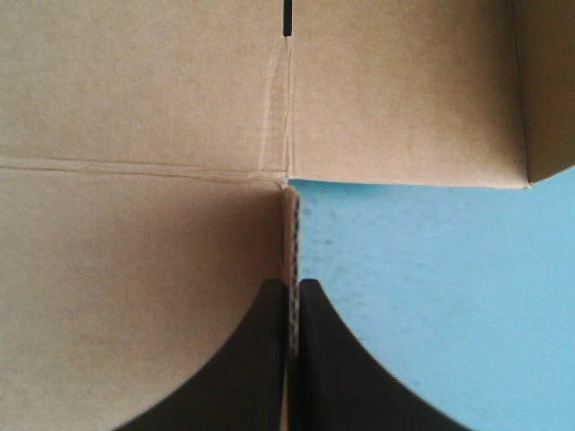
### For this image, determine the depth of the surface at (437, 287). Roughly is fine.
253 mm

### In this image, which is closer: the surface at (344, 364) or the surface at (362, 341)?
the surface at (344, 364)

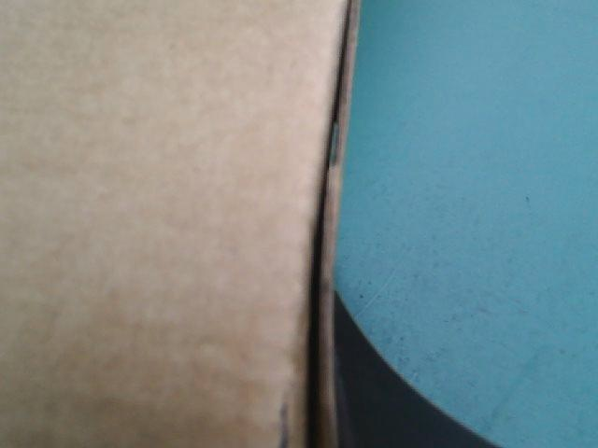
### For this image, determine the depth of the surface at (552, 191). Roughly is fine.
284 mm

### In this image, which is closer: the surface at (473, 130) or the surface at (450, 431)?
the surface at (450, 431)

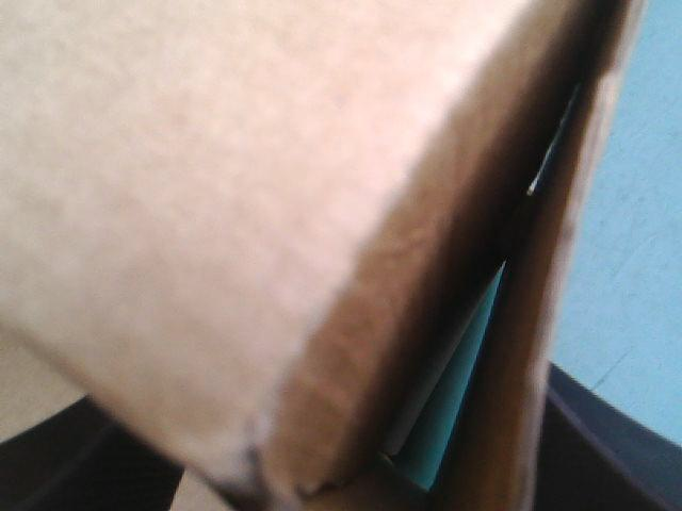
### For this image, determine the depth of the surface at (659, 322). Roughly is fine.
222 mm

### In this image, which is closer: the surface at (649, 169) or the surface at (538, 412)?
the surface at (538, 412)

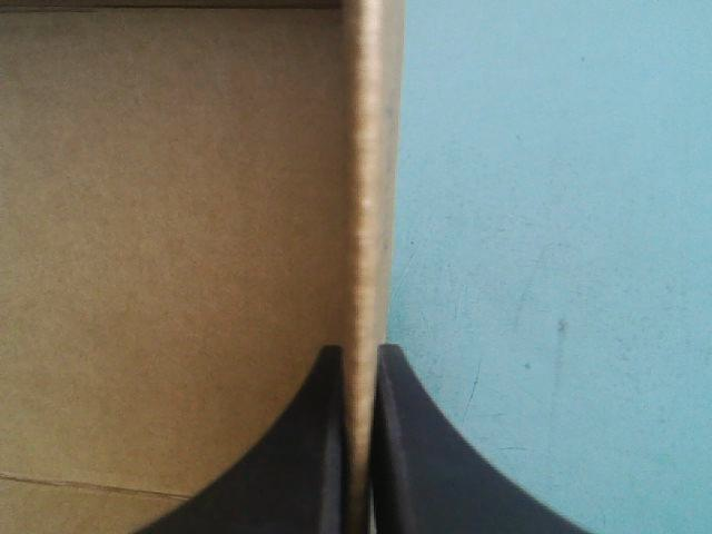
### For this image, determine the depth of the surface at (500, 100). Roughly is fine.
437 mm

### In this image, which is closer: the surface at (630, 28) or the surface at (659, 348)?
the surface at (659, 348)

